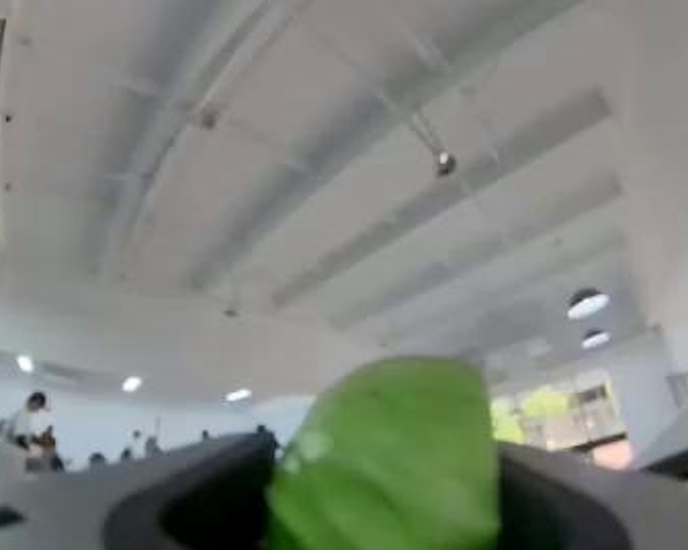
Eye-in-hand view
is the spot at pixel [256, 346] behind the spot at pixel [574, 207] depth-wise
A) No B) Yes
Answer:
B
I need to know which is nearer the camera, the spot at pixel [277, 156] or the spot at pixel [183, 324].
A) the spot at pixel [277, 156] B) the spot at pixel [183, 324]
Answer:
A
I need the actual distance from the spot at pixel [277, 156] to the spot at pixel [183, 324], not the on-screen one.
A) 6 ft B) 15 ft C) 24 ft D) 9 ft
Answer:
D
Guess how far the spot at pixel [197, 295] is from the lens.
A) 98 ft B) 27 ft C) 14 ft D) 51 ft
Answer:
C
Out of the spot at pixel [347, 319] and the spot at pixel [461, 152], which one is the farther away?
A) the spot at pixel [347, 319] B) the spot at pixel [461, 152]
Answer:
A
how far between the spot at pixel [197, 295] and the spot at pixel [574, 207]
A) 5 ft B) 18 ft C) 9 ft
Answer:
B
